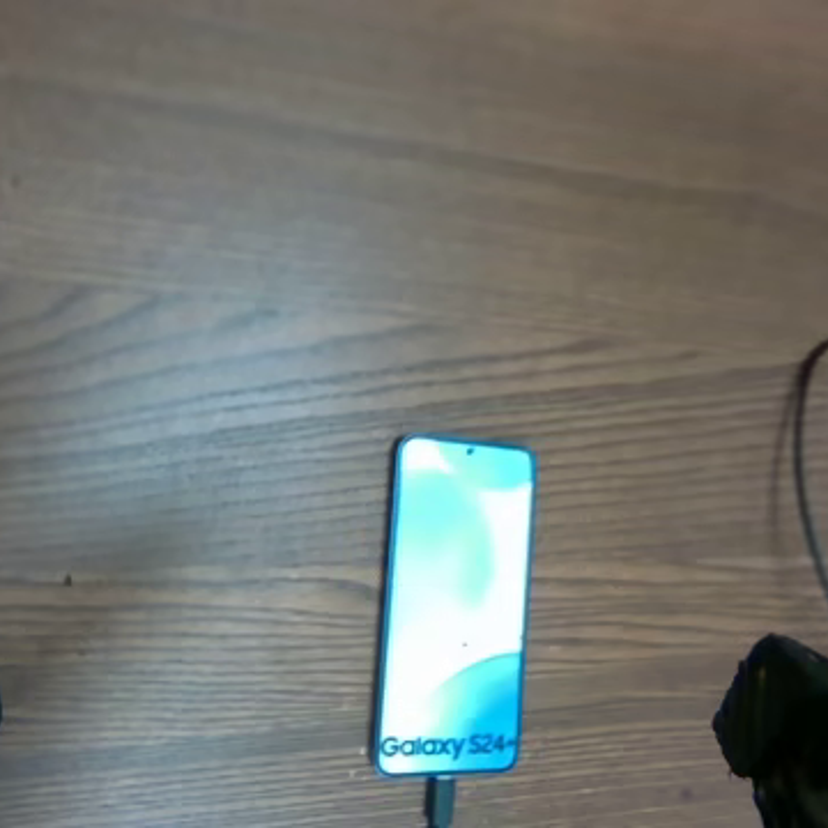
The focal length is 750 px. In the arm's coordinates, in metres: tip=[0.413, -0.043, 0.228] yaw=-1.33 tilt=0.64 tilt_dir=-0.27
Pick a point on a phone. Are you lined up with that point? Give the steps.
Phone: pixel (449, 711)
Spot straight below the gripper: (137, 540)
Gap right in the picture ≈ 0.145 m
Gap up in the picture ≈ -0.081 m
Picture right, in the arm's axes = (cos(yaw), sin(yaw)) = (cos(-1.33), sin(-1.33)) = (0.238, -0.971)
Picture up, in the arm's axes = (-sin(yaw), cos(yaw)) = (0.971, 0.238)
Move = gap right · picture right + gap up · picture up = 0.145 · (0.238, -0.971) + (-0.081) · (0.971, 0.238) = (-0.044, -0.160) m
New position = tip + move = (0.413, -0.043) + (-0.044, -0.160) = (0.369, -0.203) m
Length of the move = √((-0.044)² + (-0.160)²) = 0.166 m
Lined up (within 0.02 m)? 0.166 ≥ 0.02, so no
